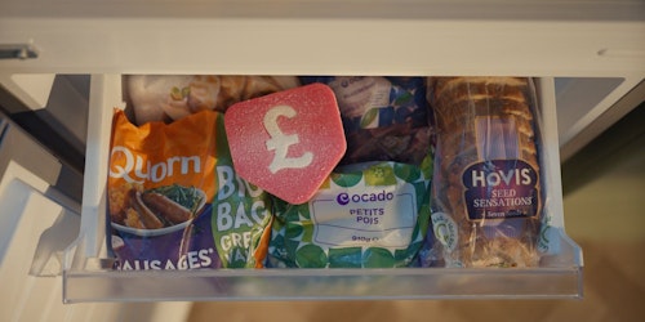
Could a parallel gripper set to 25cm close around the quorn sausages packet?
Yes
What does the pink pound sign roundel measure across? A rough figure will do. Reply in plain English.
For the pink pound sign roundel, the width is 12cm.
If I'm looking through this camera, how far away is the pink pound sign roundel? A rough figure will do. Reply in plain English.
Seen from the camera, the pink pound sign roundel lies at a depth of 108cm.
